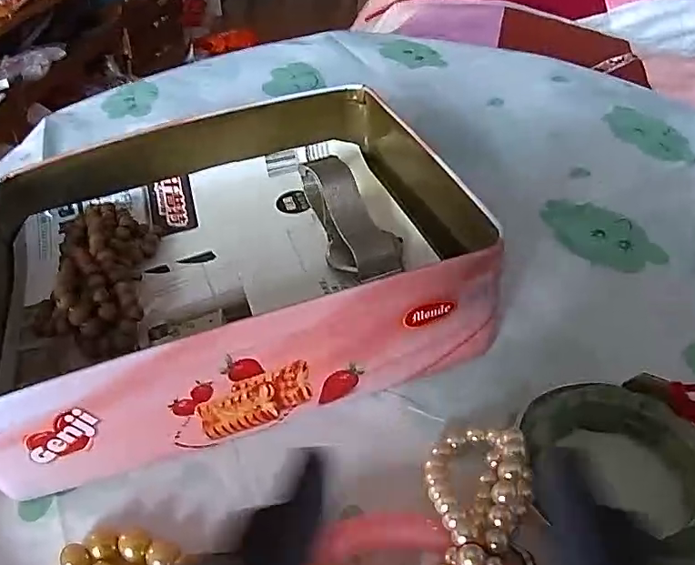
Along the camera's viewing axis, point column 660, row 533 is 14.1 cm out.
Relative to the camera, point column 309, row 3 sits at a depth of 295.1 cm.
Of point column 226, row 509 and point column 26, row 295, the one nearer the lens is point column 226, row 509.
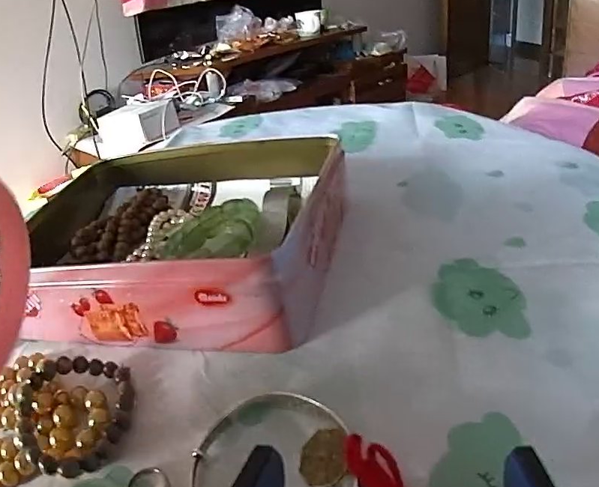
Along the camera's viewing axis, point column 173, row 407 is 18.3 cm out.
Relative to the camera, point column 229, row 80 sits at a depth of 150.1 cm.
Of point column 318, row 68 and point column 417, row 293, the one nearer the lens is point column 417, row 293.
